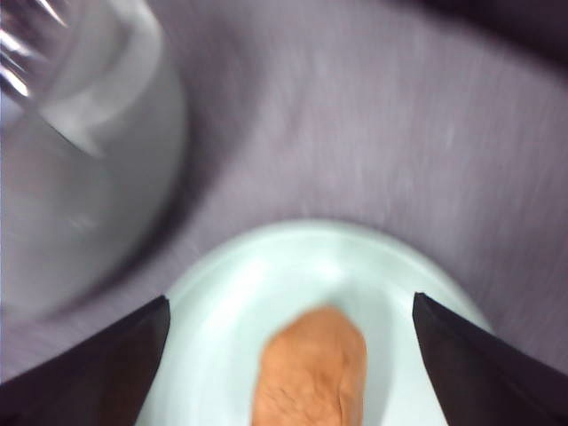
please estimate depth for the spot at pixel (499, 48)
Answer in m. 0.289 meters
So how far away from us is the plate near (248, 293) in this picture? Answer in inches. 9.7 inches
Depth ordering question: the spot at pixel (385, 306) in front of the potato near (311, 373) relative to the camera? no
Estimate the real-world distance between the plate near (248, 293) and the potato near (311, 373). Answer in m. 0.081 meters
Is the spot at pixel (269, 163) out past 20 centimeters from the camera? yes
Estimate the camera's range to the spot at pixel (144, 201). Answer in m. 0.238 meters
